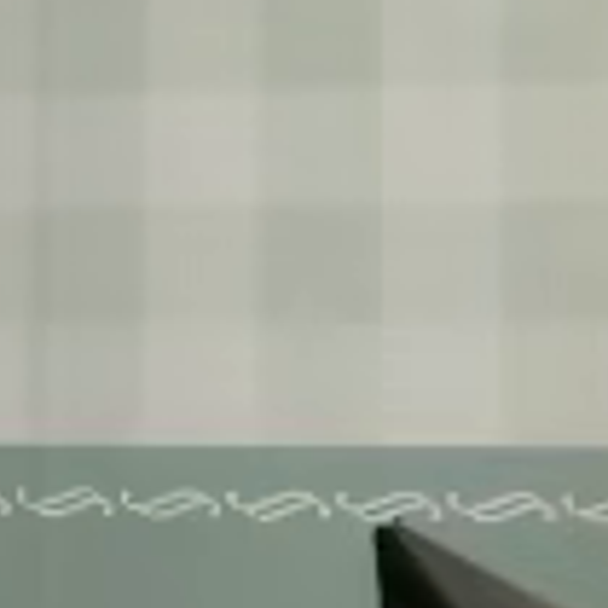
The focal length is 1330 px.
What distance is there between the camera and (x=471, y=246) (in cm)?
43.8

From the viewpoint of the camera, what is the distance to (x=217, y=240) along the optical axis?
437mm

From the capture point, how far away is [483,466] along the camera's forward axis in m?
0.432

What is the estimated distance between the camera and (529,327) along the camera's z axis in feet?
1.431

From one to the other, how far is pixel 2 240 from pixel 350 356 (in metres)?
0.121

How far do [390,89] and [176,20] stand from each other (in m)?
0.074

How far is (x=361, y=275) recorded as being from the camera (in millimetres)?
437

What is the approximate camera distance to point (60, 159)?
437 mm

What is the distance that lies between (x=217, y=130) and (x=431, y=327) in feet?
0.311

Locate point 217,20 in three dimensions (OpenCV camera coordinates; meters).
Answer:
(-0.029, -0.094, 0.442)

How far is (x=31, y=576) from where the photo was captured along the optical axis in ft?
1.398

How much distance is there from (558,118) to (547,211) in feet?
0.099

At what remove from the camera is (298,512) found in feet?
1.409

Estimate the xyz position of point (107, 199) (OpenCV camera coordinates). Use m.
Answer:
(-0.065, -0.035, 0.437)

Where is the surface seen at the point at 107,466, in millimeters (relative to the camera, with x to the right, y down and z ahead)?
(-64, 53, 430)

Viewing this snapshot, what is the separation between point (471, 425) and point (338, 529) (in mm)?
54

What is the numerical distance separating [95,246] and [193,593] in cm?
11.8

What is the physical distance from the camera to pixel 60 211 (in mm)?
436
